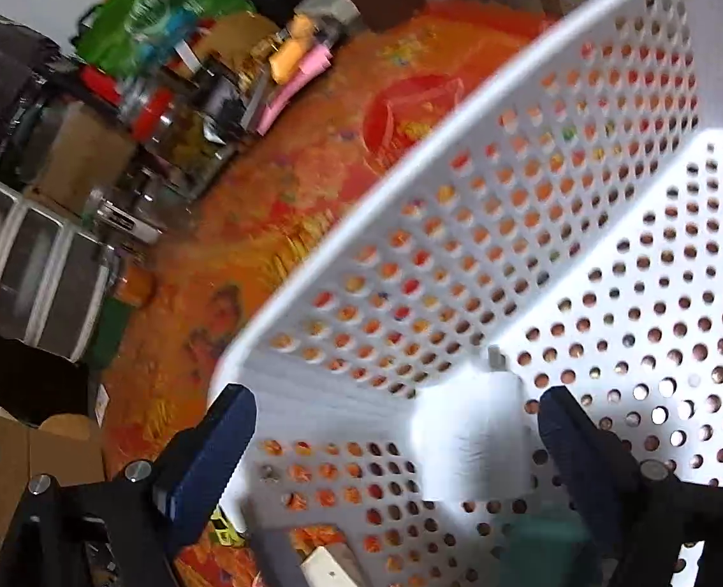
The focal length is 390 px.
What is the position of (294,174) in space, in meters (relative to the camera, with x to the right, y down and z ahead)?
(-0.074, -0.130, 0.412)

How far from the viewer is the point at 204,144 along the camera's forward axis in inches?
20.22

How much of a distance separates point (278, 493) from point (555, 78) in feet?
0.589

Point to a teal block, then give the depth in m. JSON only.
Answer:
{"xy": [542, 567], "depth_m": 0.125}

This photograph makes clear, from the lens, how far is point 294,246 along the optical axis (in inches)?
14.31

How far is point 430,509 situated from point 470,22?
44.0 centimetres

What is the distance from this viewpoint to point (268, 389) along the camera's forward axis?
0.149m

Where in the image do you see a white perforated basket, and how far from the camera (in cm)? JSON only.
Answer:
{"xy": [694, 185], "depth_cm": 15.4}

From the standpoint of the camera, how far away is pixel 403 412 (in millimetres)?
209

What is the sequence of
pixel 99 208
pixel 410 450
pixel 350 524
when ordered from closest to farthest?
pixel 350 524
pixel 410 450
pixel 99 208

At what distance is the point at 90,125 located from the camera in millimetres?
726

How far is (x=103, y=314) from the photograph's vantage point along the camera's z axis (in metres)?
0.572

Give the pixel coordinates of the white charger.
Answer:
(472, 441)

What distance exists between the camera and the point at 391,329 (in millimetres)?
167

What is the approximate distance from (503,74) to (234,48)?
0.939 metres

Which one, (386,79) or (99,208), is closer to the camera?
(386,79)

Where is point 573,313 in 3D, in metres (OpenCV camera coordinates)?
(0.108, 0.011, 0.180)

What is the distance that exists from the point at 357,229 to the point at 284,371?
0.065 metres

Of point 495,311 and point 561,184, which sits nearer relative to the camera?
point 561,184

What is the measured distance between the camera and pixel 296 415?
157mm
